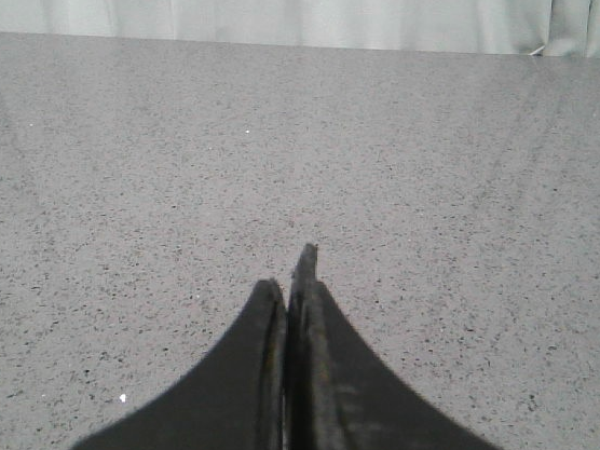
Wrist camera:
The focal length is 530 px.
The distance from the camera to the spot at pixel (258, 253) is 15.1 in.
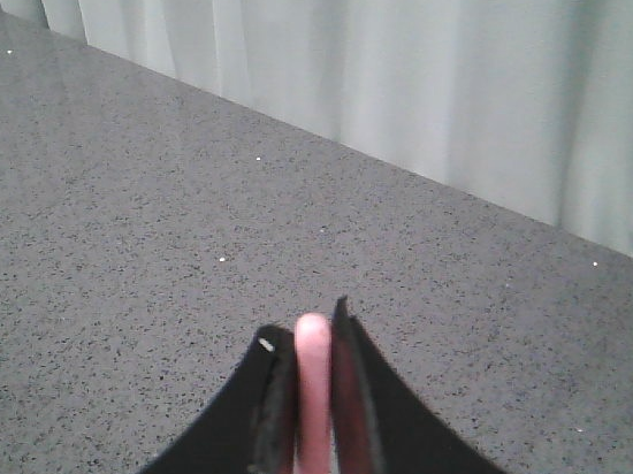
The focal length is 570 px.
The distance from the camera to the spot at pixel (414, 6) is 20.5 in.
